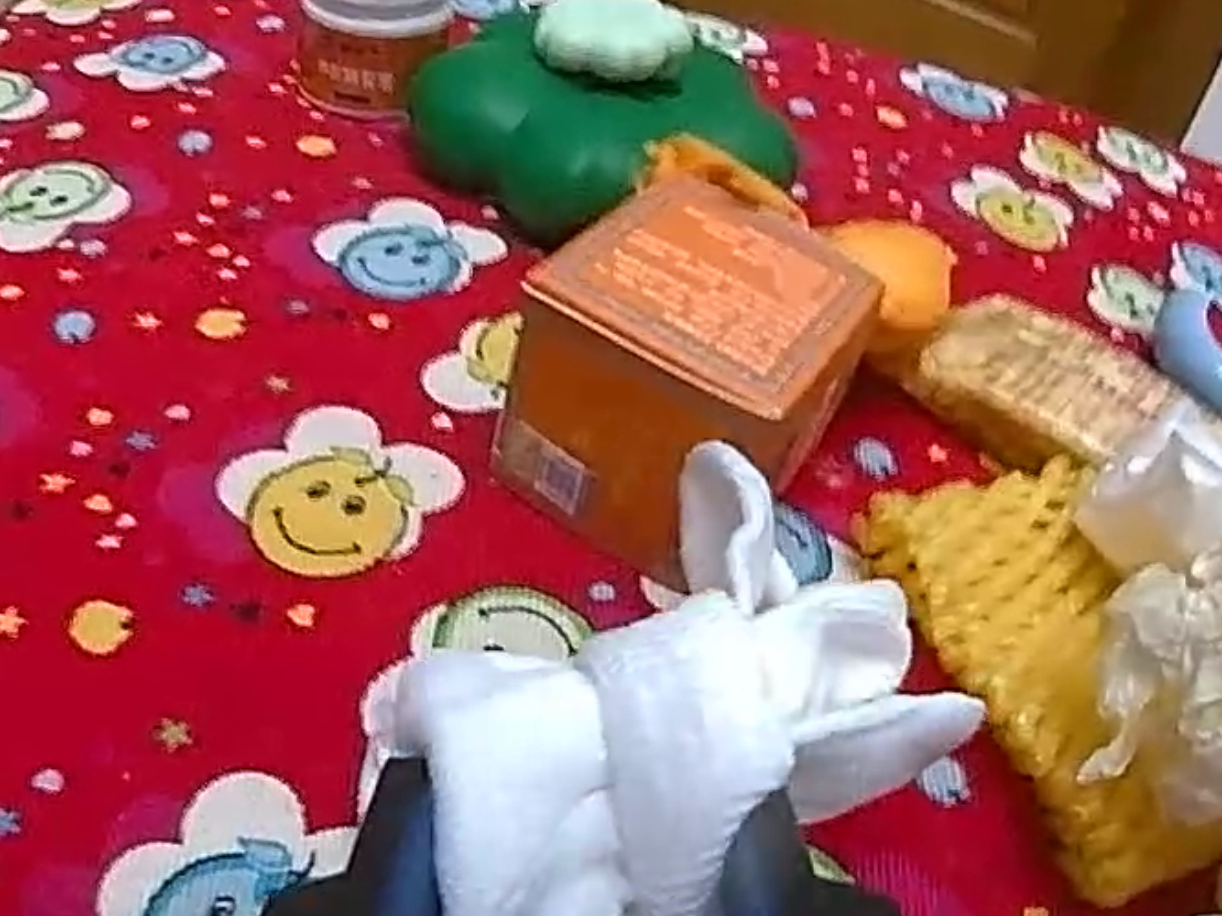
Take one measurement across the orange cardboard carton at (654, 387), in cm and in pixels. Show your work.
Real span ≈ 6.8 cm
Endpoints: (563, 522), (782, 199)
Span in the image = √((782 − 563)² + (522 − 199)²) = 390 px
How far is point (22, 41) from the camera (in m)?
0.28
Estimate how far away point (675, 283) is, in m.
0.17
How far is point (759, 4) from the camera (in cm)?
163.3
